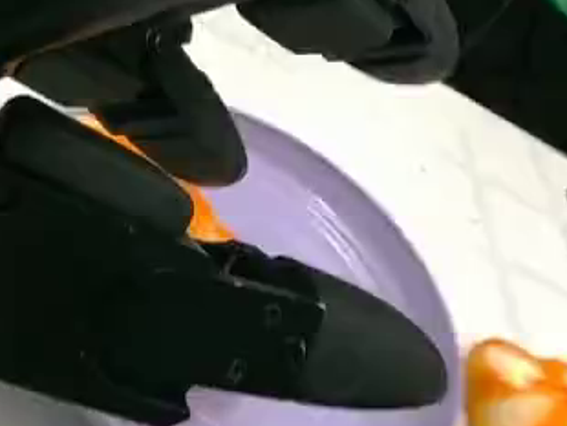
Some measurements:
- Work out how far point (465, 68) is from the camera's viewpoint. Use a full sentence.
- Point (465, 68) has a depth from the camera of 83.9 cm.
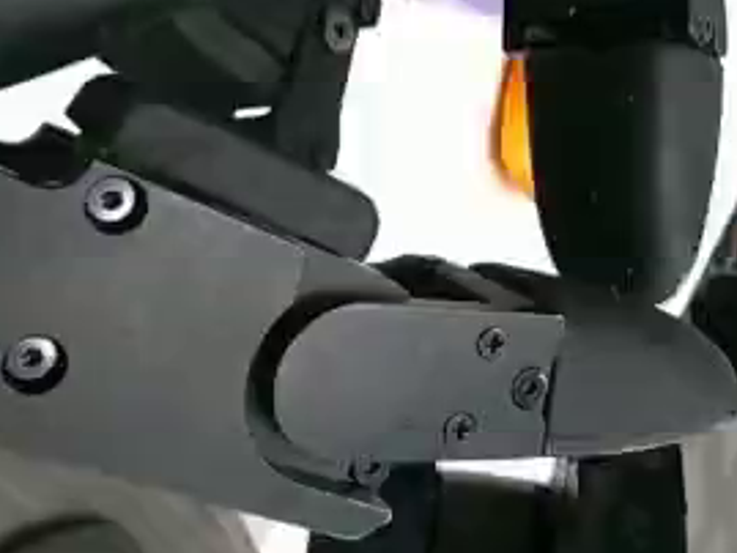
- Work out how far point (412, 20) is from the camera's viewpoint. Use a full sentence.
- Point (412, 20) has a depth from the camera of 35.6 cm.
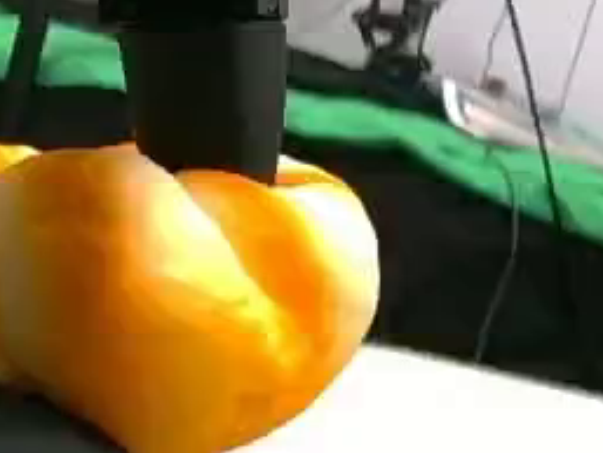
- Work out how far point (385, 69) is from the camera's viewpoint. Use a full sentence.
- Point (385, 69) has a depth from the camera of 129.5 cm.
